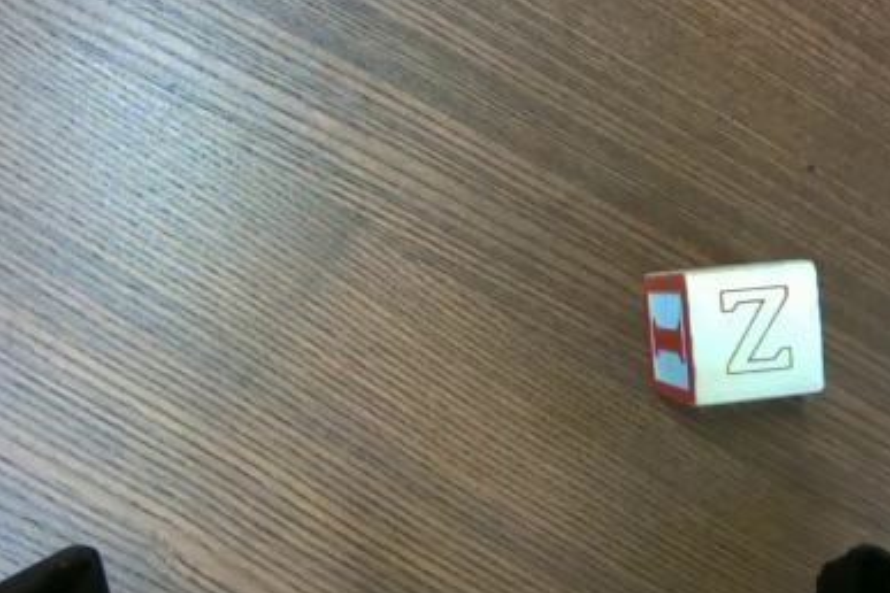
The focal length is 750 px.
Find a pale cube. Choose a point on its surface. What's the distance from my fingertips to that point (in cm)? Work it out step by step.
Where the fingertips would meet: at (472, 588), depth ≈ 9.5 cm
Pale cube: at (734, 313), depth ≈ 16.3 cm
Forward = object depth - fingertip depth = 16.3 - 9.5 = 6.8 cm
Right of the fingertips ≈ 5.7 cm
Down from the fingertips ≈ -3.6 cm
Total distance = √(forward² + right² + down²) = √(6.8² + 5.7² + (-3.6)²) = 9.6 cm
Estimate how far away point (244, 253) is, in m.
0.184
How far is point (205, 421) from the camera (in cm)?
18.4
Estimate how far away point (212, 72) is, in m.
0.181
